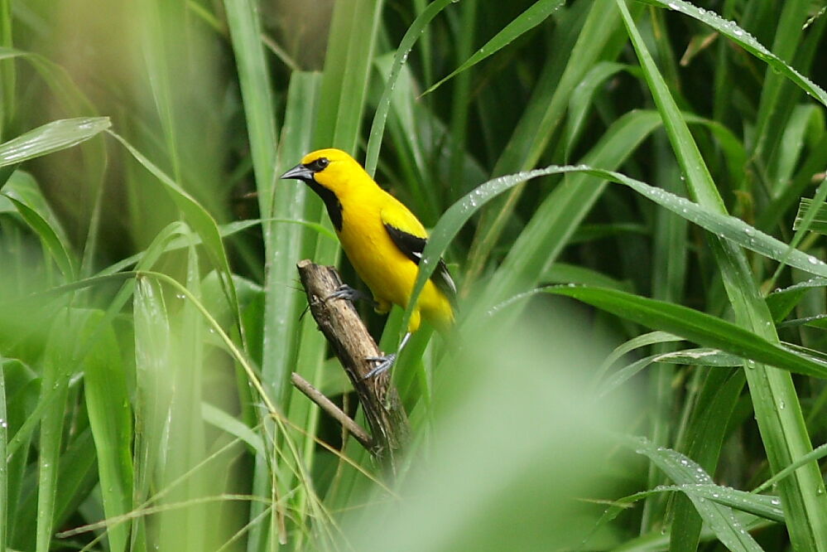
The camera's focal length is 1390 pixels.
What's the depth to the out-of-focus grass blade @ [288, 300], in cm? 113.0 cm.
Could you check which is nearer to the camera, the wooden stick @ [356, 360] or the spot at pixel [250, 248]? The wooden stick @ [356, 360].
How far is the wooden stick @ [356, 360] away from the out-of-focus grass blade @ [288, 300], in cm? 10.1 cm.
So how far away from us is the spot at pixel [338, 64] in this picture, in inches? 46.0 in.
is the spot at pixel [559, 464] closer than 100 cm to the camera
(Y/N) Y.
